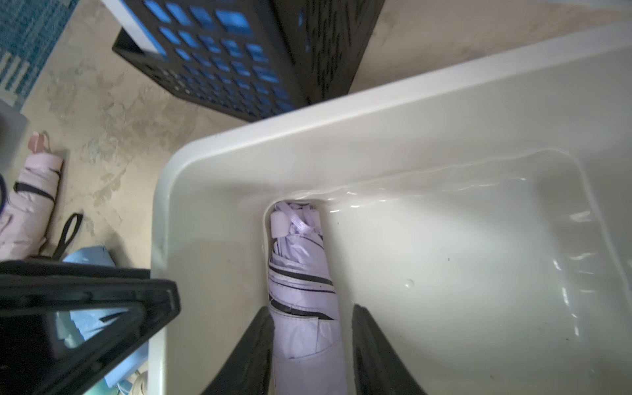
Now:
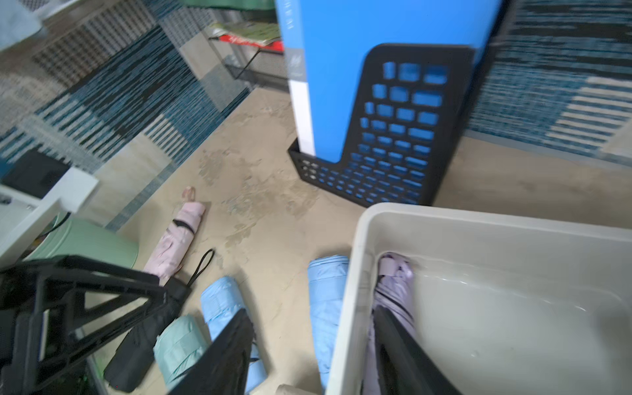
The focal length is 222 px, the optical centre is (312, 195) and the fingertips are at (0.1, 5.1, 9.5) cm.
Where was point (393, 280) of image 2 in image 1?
[287, 241]
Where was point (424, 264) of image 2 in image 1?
[328, 197]
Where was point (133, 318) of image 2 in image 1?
out of view
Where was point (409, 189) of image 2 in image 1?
[273, 88]
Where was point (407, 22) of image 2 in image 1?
out of view
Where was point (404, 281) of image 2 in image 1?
[302, 237]
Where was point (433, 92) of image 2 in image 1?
out of view
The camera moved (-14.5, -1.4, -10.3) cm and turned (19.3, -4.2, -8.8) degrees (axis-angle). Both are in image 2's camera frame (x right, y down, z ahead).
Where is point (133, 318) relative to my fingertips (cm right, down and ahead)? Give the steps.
Same point in image 1: out of view, so can't triangulate
Depth by eye ≈ 17.5 cm
Right of the camera ≈ -14.2 cm
Down from the camera ≈ 9.1 cm
From the fingertips = (right, down, depth) − fingertips = (-14.2, 9.1, 17.5) − (0.1, 5.1, 9.5) = (-14.3, 4.0, 8.0) cm
Is that point where the fingertips would close? no
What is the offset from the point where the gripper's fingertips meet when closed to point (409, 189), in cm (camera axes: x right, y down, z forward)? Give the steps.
Same point in image 1: (273, 88)
Lens distortion: small
With the camera's turn undone = (273, 88) rotated by (-19.3, 4.2, 8.8) degrees = (302, 167)
Disparity in x = 302 − 409 = -107 px
Pixels from centre = 302 − 312 = -10 px
Depth = (focal length × move right − pixels from centre × move ahead) / disparity = (222 × (-14.5) − (-10) × (-10.3)) / (-107) = (-3219 − 103) / (-107) = -3322 / (-107) = 31.0 cm
Right of the camera = (x − centre x) × depth / focal length = (409 − 312) × 31.0 / 222 = 13.5 cm
Down from the camera = (y − centre y) × depth / focal length = (189 − 195) × 31.0 / 222 = -0.8 cm
From the fingertips = (right, down, depth) − fingertips = (13.5, -0.8, 31.0) − (0.1, 5.1, 9.5) = (13.4, -5.9, 21.5) cm
Is that point where the fingertips would close? no
